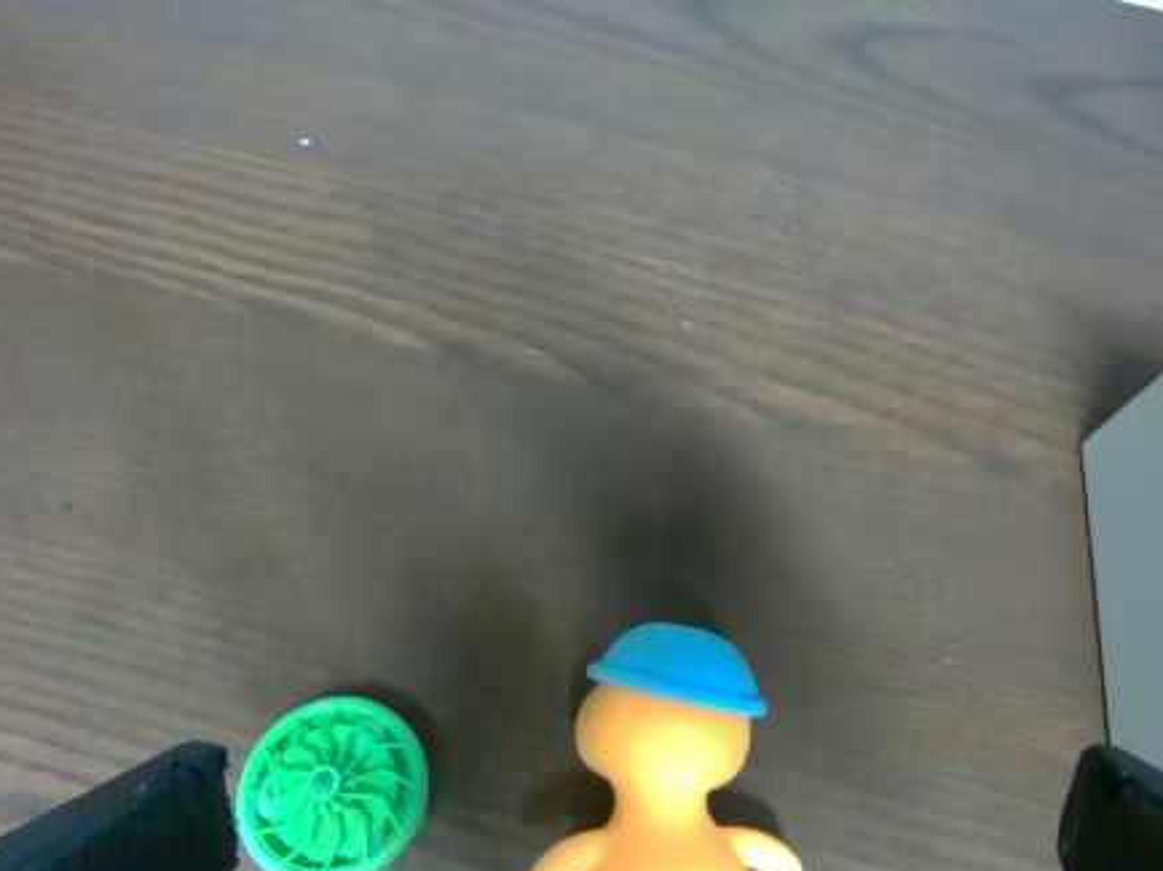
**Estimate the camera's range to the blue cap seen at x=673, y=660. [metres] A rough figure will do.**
0.25 metres

